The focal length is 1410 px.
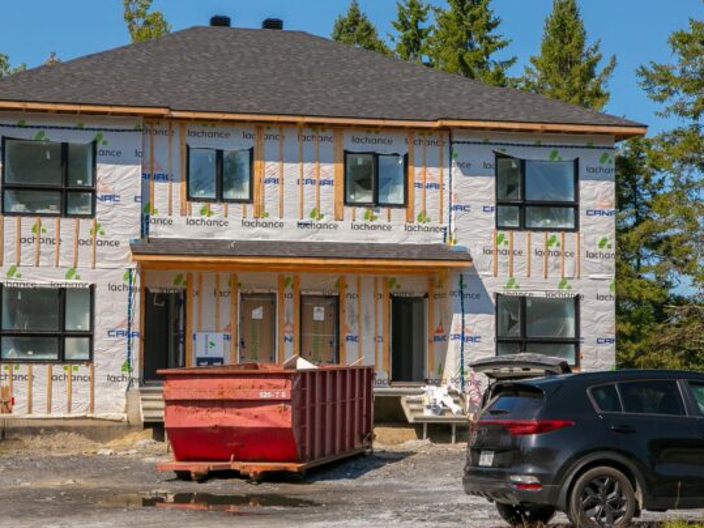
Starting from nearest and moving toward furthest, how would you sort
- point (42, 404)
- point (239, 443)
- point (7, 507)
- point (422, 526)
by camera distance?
point (422, 526) → point (7, 507) → point (239, 443) → point (42, 404)

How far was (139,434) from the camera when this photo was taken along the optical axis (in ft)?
89.5

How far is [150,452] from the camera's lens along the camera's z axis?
25988mm

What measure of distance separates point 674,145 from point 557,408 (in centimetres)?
3123

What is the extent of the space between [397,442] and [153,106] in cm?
834

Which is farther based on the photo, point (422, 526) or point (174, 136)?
point (174, 136)

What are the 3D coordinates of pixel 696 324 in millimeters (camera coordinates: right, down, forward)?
(10455, 1840, 43325)

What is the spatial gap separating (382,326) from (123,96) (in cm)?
728

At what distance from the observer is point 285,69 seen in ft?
106

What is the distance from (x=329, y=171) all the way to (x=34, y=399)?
7706mm

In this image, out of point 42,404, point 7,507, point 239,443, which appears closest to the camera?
point 7,507

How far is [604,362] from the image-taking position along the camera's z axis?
30.3 metres

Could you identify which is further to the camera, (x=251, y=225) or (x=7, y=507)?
(x=251, y=225)

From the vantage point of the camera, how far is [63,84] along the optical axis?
2911 centimetres

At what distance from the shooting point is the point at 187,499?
1910cm

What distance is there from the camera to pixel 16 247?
2786 centimetres

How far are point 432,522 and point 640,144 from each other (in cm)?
3467

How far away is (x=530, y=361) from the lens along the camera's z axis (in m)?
24.8

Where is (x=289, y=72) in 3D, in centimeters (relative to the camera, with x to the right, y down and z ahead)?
(-143, -438, 3225)

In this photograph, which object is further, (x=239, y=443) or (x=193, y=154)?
(x=193, y=154)

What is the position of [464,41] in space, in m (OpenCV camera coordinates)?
(4.22, -8.38, 53.19)

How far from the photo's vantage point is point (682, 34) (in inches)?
1715

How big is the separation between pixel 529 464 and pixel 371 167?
16.8 metres
